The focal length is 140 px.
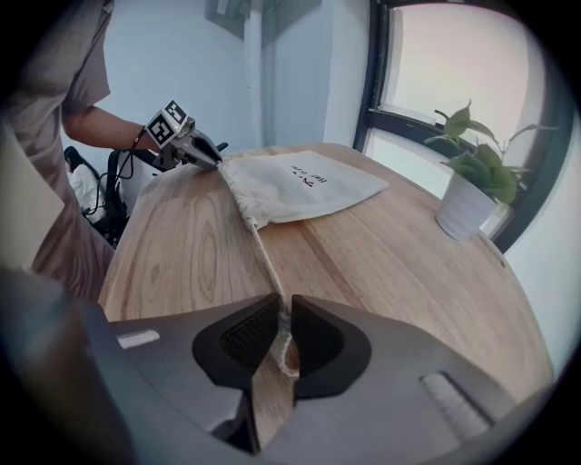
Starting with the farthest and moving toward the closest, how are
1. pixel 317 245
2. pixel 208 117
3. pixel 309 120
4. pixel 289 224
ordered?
1. pixel 208 117
2. pixel 309 120
3. pixel 289 224
4. pixel 317 245

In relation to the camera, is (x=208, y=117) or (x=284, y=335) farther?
(x=208, y=117)

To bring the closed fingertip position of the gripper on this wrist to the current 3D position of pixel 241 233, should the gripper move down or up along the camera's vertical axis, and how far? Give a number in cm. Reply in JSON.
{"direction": "up", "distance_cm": 4.9}

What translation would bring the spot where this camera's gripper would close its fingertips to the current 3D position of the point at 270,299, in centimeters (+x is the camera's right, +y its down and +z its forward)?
(-0.8, 0.0, -0.8)

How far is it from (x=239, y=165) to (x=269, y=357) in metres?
0.315

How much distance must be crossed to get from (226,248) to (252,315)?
3.68 inches

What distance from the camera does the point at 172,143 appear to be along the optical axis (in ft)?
0.692

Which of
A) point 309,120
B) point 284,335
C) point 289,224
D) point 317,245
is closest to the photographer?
point 284,335

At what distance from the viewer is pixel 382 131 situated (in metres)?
0.583

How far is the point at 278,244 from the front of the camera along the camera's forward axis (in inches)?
5.98

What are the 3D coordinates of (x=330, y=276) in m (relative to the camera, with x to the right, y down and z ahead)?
(0.040, 0.044, 0.125)

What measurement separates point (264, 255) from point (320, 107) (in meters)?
0.791

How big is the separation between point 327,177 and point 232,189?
0.178 m

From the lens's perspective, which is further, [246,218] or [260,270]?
[246,218]

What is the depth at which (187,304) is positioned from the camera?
0.100 meters

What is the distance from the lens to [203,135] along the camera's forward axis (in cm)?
28.3

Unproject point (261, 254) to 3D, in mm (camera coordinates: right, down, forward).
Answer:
(-29, 25, 142)

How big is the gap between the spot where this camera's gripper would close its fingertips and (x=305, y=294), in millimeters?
22

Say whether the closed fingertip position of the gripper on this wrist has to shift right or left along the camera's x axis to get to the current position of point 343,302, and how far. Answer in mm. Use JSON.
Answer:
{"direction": "right", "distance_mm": 54}

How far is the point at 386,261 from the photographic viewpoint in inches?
5.26

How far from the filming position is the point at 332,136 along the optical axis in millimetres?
644

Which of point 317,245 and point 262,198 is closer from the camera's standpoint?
point 317,245

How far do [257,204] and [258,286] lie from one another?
4.23 inches

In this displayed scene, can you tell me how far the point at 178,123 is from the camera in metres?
0.195

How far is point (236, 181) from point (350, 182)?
215 millimetres

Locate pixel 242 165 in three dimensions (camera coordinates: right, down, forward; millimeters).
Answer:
(-99, -138, 267)

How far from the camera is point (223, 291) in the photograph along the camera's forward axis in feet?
0.368
